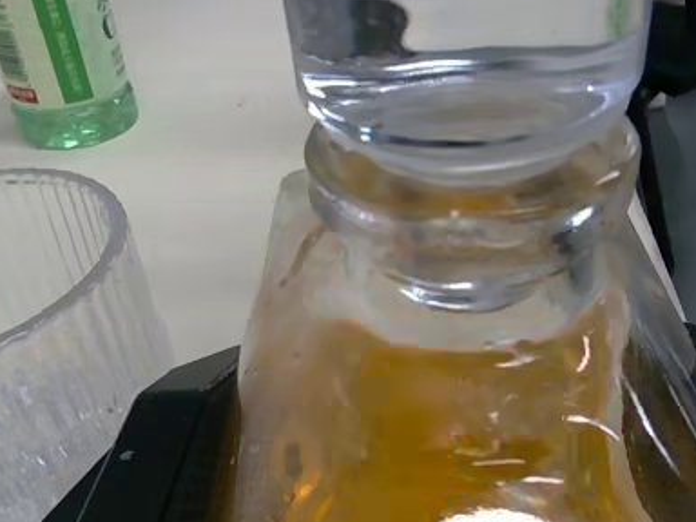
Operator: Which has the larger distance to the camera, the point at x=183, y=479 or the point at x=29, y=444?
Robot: The point at x=29, y=444
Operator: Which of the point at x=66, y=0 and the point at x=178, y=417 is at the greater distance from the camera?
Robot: The point at x=66, y=0
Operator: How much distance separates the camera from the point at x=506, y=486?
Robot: 2.6 inches
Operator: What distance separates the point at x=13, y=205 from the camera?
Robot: 6.7 inches
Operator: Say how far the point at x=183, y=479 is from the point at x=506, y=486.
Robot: 1.2 inches
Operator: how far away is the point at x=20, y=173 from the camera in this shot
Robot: 6.6 inches
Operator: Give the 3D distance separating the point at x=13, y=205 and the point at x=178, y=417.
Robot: 4.7 inches
